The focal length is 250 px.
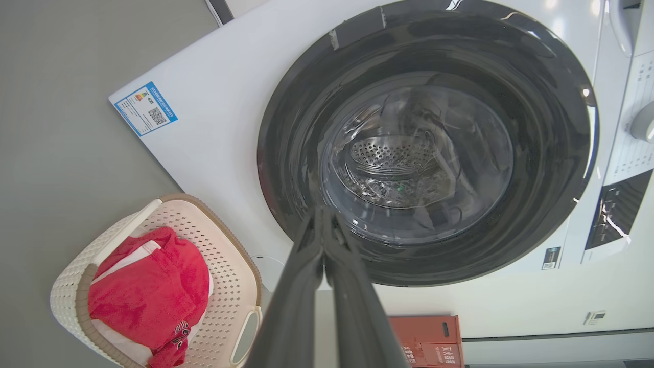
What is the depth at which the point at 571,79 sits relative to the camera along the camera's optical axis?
0.269 meters

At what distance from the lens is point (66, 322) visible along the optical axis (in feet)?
0.854

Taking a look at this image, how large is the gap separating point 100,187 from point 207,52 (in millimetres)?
289

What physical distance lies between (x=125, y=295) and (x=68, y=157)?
233 millimetres

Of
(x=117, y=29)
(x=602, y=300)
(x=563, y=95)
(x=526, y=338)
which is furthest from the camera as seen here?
(x=526, y=338)

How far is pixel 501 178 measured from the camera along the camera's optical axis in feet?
1.250

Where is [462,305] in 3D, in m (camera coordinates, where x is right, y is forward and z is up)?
(0.627, 1.139, -0.593)

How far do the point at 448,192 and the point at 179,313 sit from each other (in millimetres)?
503

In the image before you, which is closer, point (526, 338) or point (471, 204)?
point (471, 204)

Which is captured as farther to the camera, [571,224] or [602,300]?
[602,300]

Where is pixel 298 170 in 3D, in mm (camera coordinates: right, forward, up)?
(-48, 426, 12)

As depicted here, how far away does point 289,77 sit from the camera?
0.333 m

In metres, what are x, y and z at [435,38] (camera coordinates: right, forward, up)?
(0.124, 0.281, 0.159)

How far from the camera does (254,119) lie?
1.307ft

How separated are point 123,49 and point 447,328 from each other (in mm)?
1580

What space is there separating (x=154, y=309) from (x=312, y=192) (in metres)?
0.306

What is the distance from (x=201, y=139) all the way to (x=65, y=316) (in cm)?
29.7

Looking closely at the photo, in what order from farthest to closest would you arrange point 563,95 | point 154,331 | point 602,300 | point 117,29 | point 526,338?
point 526,338 → point 602,300 → point 117,29 → point 154,331 → point 563,95

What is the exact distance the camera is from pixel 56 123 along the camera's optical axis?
36.5cm

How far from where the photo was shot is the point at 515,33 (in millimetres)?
257

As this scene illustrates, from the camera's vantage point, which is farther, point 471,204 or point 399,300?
point 399,300

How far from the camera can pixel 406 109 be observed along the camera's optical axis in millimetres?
373

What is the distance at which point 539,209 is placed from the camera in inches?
14.59
